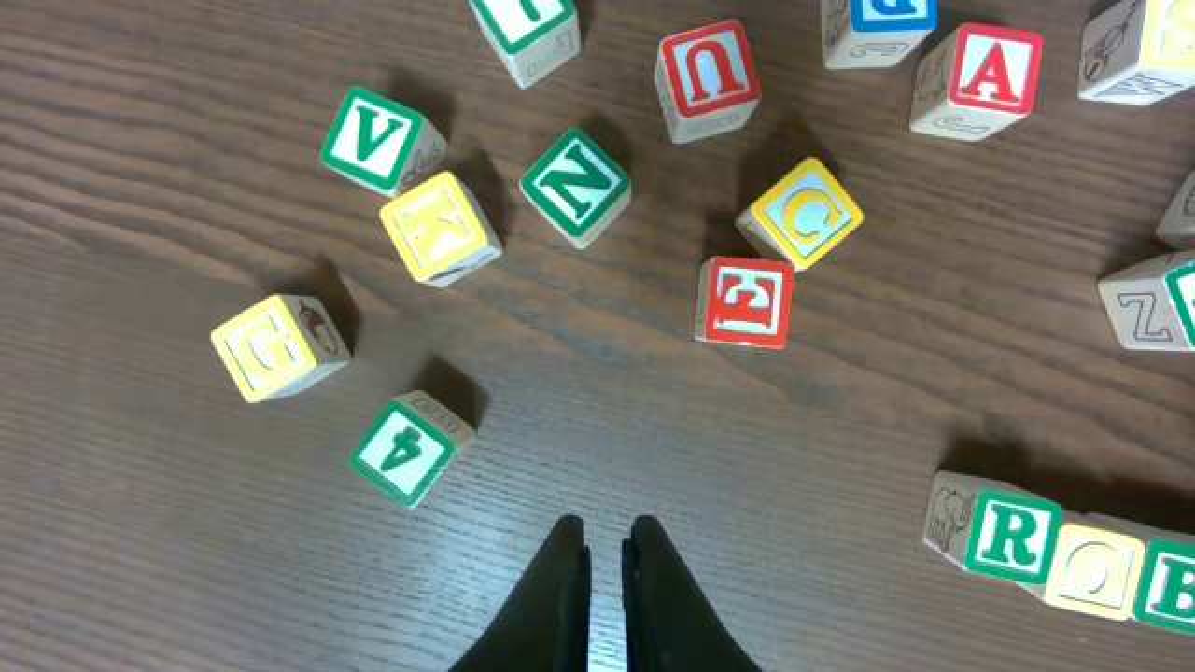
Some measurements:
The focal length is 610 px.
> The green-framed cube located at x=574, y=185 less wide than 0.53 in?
No.
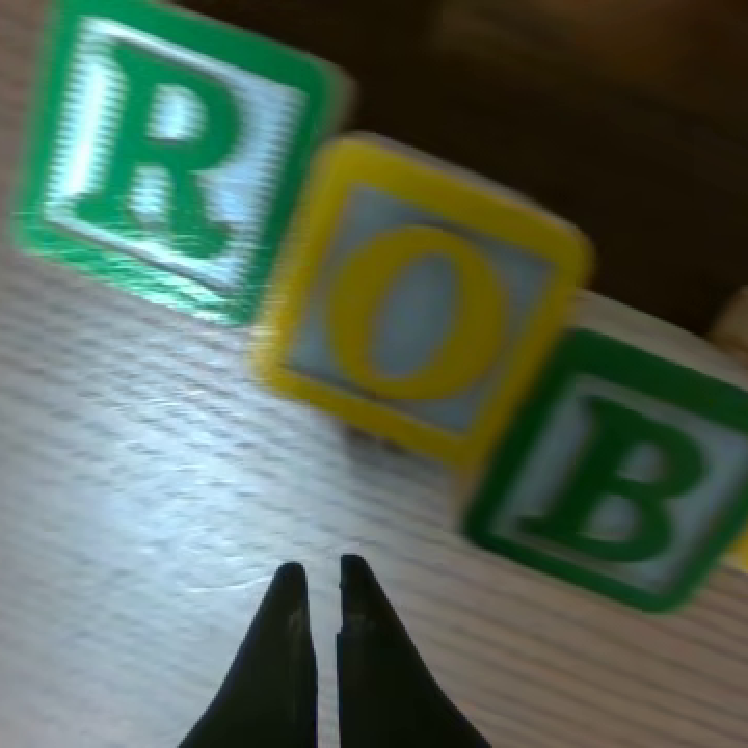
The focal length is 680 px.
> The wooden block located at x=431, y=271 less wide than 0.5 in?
No.
